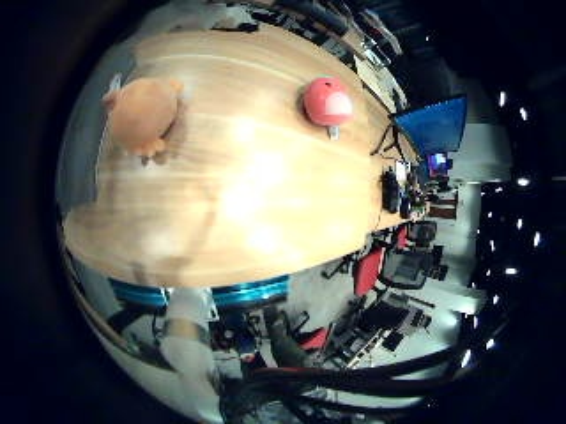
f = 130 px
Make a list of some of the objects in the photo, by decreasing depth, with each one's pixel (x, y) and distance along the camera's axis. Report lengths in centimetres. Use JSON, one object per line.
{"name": "red office chair", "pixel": [402, 232], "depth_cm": 160.0}
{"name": "red office chair", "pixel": [367, 271], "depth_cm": 97.9}

